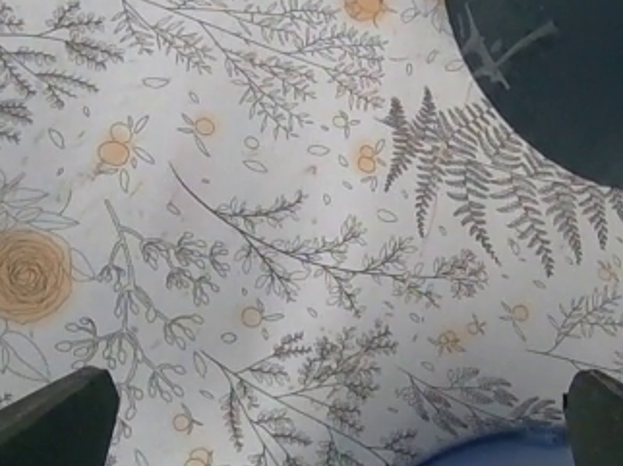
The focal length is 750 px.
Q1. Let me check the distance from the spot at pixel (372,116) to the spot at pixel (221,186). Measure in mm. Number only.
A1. 84

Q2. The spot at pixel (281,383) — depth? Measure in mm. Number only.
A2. 332

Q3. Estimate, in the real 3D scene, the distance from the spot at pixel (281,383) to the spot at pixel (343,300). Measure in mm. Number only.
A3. 48

